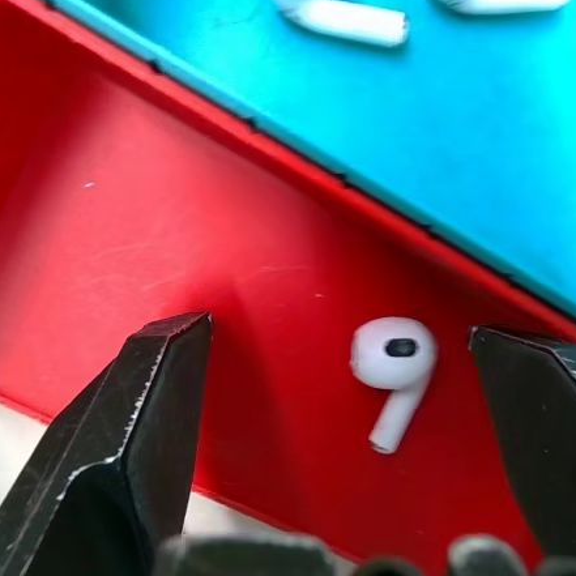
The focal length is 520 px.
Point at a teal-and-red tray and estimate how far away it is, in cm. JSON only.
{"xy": [88, 225], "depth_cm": 10.4}
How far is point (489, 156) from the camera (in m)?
0.119
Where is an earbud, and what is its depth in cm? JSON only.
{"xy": [393, 375], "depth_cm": 10.5}
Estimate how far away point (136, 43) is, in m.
0.080
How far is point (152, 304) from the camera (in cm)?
10.8
